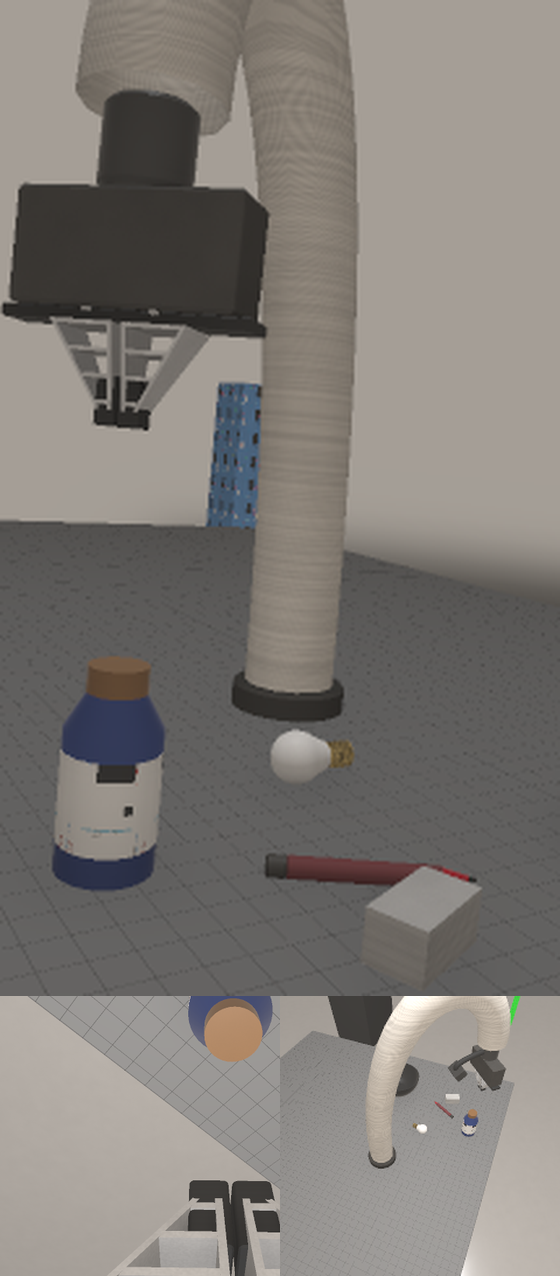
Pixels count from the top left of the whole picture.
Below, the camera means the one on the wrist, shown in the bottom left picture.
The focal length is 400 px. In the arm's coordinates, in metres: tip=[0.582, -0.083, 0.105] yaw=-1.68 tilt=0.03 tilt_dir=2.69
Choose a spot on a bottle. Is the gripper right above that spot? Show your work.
Bottle: pixel (230, 1024)
Where the gripper would land: (218, 1041)
Gap right in the image ≈ 0.005 m
Gap up in the image ≈ 0.009 m
Image right, in the arm's axes = (cos(yaw), sin(yaw)) = (cos(-1.68), sin(-1.68)) = (-0.109, -0.994)
Image up, in the arm's axes = (-sin(yaw), cos(yaw)) = (0.994, -0.109)
Move = gap right × image right + gap up × image up = 0.005 × (-0.109, -0.994) + 0.009 × (0.994, -0.109) = (0.008, -0.006) m
Goal = tip + move = (0.582, -0.083) + (0.008, -0.006) = (0.590, -0.089) m
Distance to move = √(0.008² + (-0.006)²) = 0.010 m
Lined up (within 0.02 m)? 0.010 < 0.02, so yes
